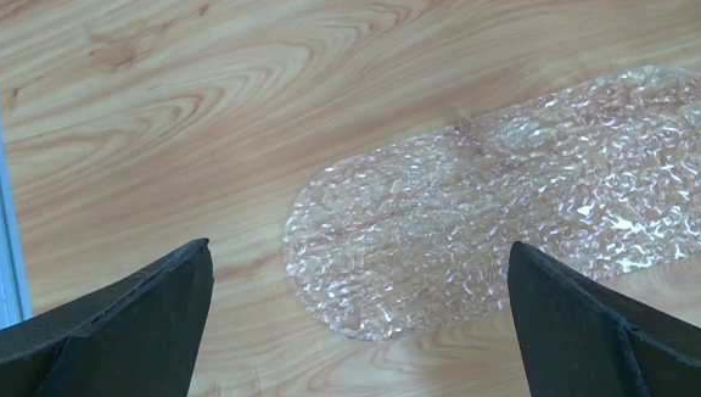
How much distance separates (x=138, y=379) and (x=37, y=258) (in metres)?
0.33

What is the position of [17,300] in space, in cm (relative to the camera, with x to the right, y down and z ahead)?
(-25.4, 7.8, 40.6)

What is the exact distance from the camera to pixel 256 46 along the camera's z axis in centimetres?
37.1

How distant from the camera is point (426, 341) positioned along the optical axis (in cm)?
32.1

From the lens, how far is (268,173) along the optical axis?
1.166 feet

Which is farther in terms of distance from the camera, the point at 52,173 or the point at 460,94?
the point at 52,173

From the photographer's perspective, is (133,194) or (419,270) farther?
(133,194)

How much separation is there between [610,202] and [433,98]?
0.415 ft

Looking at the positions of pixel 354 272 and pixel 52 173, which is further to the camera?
pixel 52 173

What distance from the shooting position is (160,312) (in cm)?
11.1

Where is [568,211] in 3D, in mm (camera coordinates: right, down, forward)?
(133, 8, 316)

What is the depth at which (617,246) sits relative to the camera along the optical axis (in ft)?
1.01

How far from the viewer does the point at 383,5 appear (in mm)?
358

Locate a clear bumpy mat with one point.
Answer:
[525, 202]

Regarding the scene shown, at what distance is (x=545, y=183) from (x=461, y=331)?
104 mm

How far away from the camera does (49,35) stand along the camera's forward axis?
1.325ft

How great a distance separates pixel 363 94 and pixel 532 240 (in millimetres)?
144

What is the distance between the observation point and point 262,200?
1.160 feet
